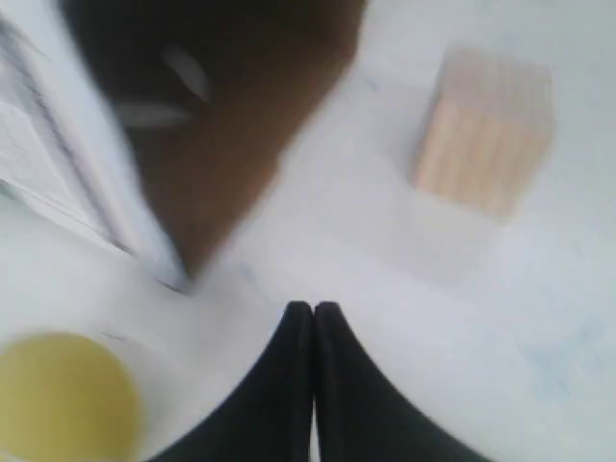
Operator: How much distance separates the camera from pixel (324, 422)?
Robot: 7 centimeters.
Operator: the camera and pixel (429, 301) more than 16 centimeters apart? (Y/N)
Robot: Y.
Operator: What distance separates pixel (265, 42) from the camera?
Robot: 39 centimeters.
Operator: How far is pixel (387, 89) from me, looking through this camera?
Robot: 38 centimeters.
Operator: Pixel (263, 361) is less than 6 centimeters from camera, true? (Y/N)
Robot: N.
